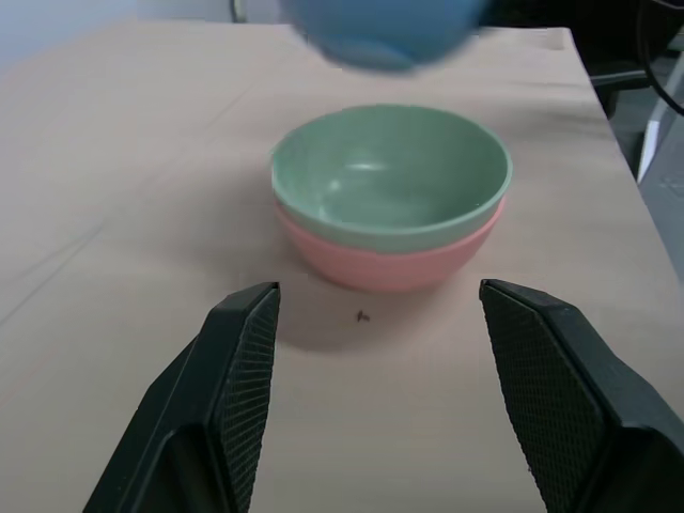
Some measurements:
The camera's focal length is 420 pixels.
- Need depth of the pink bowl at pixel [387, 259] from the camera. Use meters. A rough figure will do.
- About 0.21 m.
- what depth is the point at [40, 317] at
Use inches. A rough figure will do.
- About 10 in.
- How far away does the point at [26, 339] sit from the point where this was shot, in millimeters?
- About 241 mm.
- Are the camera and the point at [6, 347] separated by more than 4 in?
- Yes.
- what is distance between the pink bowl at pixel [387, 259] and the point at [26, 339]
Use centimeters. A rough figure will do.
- About 21 cm.
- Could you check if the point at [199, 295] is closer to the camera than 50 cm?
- Yes.
